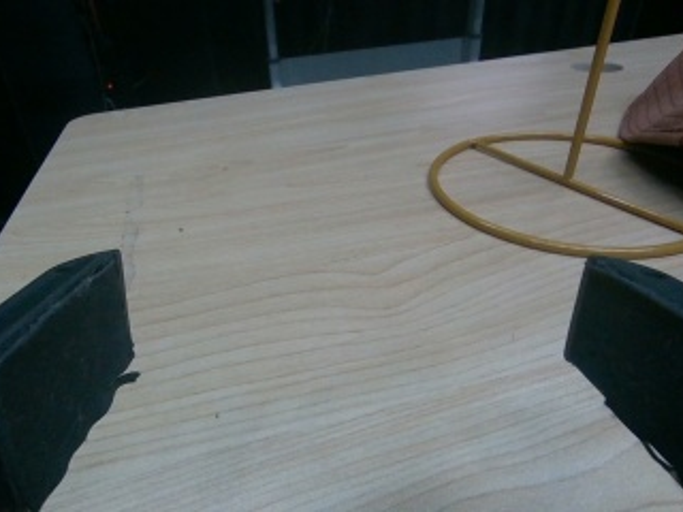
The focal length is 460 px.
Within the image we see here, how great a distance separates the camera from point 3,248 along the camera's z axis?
0.252m

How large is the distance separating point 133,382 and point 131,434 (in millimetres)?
23

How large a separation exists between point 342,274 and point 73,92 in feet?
4.357

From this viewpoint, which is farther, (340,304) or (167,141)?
(167,141)

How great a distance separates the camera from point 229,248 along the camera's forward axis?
0.245 metres

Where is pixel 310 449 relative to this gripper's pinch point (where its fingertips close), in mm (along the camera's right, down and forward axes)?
(-11, 54, 33)

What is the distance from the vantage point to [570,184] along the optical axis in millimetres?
288

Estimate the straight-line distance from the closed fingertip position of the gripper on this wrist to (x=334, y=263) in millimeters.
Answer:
117

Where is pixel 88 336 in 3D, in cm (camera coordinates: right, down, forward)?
(-4.2, 1.3, 7.3)

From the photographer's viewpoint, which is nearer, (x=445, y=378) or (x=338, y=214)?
(x=445, y=378)

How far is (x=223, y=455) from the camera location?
5.70 inches

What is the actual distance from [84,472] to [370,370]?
0.101 meters

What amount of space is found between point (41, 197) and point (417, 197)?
256 millimetres

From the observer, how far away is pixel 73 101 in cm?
123.2

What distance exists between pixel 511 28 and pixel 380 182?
2.106 metres

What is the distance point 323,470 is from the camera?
14.0cm

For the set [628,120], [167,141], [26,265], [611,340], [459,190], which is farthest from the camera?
[167,141]

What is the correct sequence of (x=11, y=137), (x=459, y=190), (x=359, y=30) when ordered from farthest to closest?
(x=359, y=30), (x=11, y=137), (x=459, y=190)

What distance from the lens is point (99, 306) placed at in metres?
0.077

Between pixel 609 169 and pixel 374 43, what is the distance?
68.58 inches

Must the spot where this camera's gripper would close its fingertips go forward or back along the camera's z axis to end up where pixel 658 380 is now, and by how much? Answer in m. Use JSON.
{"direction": "back", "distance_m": 0.038}

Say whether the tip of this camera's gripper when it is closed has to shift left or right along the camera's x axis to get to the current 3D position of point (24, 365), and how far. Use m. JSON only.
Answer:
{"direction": "left", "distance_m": 0.043}

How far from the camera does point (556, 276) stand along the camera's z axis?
0.218m

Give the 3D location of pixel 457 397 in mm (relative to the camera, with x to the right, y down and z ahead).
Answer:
(40, 49, 163)

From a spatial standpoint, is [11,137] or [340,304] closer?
[340,304]

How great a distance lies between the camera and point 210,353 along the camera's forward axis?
0.182m

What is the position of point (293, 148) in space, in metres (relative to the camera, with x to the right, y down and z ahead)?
(-0.038, -0.085, 0.363)
